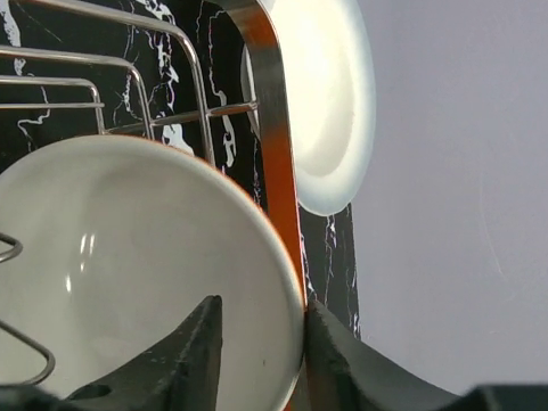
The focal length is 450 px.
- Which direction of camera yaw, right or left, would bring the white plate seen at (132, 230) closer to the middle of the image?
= left
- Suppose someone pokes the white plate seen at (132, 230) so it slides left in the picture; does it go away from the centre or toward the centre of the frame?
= away from the centre
